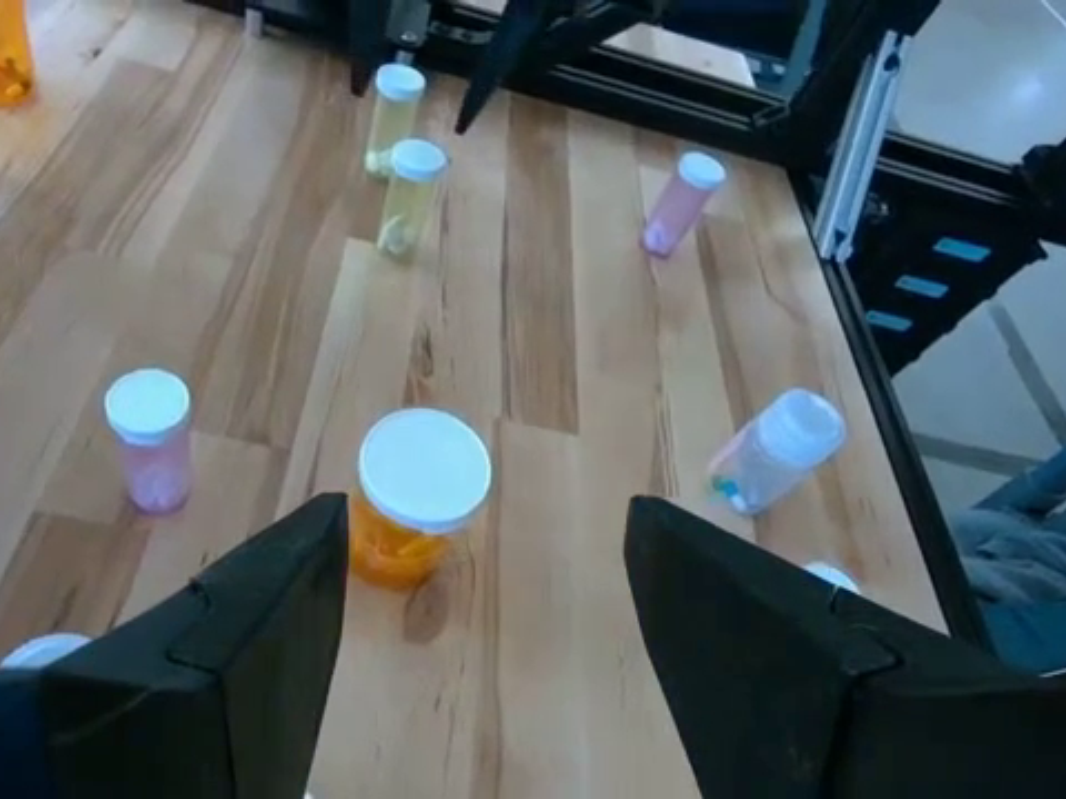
Dragging both straight at the camera, does the pale yellow bottle near (411, 198) reach it after the small pink bottle near (147, 436)?
Answer: Yes.
Suppose the photo is turned upside down. Does the pale yellow bottle near (411, 198) end up nearer the top than the whitish-blue bottle near (776, 451)?
Answer: No.
Suppose a calibration error shifted a marker from the small pink bottle near (147, 436) to the orange bottle near (420, 498). In which direction is the shift, right or left?
Answer: Right.
To grab the pale yellow bottle near (411, 198) from the side while staying clear of the small pink bottle near (147, 436), approach from its left or right side, camera's view?
Answer: Right.
Assuming the lens faces north, is the whitish-blue bottle near (776, 451) west or east of the orange bottle near (420, 498)?
Answer: East.
Measuring x from the photo's centre, increasing to the right, is the whitish-blue bottle near (776, 451)'s horizontal error positive or negative?
Answer: Positive.
